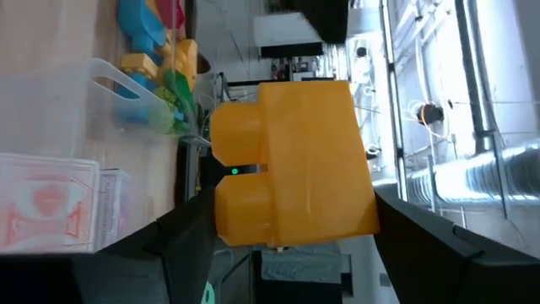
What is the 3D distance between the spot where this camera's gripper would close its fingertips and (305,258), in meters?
6.17

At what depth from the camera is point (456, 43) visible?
10.570 feet

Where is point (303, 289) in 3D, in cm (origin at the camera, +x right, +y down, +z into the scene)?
(69.0, 280.8, 564.7)

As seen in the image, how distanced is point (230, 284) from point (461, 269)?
14.107 feet

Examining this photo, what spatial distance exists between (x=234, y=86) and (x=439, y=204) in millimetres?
3052

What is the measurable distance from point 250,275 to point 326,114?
5.63 m

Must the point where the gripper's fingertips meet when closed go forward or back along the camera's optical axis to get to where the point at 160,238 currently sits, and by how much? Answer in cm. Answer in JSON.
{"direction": "back", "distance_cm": 4.4}

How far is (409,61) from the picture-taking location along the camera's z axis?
13.363 feet

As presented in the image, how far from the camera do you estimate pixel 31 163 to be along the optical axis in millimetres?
205

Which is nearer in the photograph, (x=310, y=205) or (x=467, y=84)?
(x=310, y=205)

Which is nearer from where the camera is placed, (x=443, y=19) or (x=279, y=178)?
(x=279, y=178)

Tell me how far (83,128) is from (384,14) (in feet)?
16.85

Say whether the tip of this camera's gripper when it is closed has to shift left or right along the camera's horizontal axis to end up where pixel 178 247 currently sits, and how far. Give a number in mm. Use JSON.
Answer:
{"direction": "left", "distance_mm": 33}

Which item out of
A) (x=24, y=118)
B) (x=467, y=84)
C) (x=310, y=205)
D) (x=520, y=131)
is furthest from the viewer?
(x=467, y=84)

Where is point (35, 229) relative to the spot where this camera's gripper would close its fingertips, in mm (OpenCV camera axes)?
(-185, 38, 92)

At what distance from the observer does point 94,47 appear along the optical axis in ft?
1.03

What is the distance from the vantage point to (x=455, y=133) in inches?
126.82

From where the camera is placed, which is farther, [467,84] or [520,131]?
[467,84]

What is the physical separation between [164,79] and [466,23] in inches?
145.05

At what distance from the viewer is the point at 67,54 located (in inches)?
10.92

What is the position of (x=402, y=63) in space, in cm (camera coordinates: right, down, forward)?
(209.2, -141.5, 431.9)

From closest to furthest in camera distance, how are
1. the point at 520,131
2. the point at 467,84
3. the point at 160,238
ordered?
the point at 160,238 → the point at 520,131 → the point at 467,84

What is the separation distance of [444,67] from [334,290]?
4.55 meters

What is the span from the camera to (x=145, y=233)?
0.07 metres

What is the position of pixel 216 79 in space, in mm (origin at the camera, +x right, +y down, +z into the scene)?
(-705, -966, 3611)

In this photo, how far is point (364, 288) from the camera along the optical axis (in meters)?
4.85

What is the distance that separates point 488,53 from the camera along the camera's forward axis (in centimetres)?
283.5
